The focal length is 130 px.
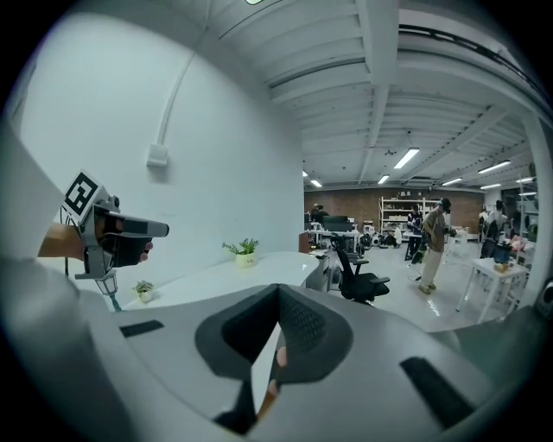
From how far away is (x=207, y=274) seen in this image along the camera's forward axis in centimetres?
60.6

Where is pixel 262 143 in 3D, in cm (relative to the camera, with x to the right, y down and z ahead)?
(-15.5, -73.4, 112.6)

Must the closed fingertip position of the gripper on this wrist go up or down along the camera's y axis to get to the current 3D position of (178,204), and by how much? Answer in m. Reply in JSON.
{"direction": "up", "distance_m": 0.137}

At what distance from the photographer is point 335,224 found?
367.8cm

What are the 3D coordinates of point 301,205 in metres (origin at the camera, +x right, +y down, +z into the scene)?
(0.354, -0.254, 2.031)

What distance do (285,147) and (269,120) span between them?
420 millimetres

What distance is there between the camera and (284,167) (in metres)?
1.538

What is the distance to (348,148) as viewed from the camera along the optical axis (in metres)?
2.668

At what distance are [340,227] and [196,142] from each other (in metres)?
3.821

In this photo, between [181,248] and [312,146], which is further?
[312,146]

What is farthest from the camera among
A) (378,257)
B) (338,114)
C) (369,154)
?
(378,257)

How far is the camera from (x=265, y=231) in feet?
3.971

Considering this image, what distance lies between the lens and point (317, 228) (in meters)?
4.119

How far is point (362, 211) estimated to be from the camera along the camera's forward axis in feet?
14.704

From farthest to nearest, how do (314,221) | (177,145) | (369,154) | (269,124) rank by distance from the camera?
(314,221) → (369,154) → (269,124) → (177,145)

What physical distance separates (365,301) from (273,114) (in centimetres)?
265.6

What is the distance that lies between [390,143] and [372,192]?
2584 millimetres

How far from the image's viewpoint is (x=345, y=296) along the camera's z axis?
1403 millimetres

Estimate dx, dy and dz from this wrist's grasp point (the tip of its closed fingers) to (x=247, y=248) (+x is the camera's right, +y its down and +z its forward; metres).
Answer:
(-0.176, 0.107, 0.643)

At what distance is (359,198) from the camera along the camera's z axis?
450.0 centimetres

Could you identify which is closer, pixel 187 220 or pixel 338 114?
pixel 187 220

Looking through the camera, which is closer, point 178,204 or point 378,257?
point 178,204

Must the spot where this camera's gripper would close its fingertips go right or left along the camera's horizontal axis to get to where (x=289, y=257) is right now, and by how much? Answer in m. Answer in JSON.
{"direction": "right", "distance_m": 0.079}

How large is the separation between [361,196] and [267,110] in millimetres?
4659

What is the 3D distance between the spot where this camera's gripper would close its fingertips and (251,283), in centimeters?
51.6

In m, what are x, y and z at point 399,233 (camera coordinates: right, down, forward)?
(4.435, 0.455, 3.771)

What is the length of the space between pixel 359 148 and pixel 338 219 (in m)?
2.012
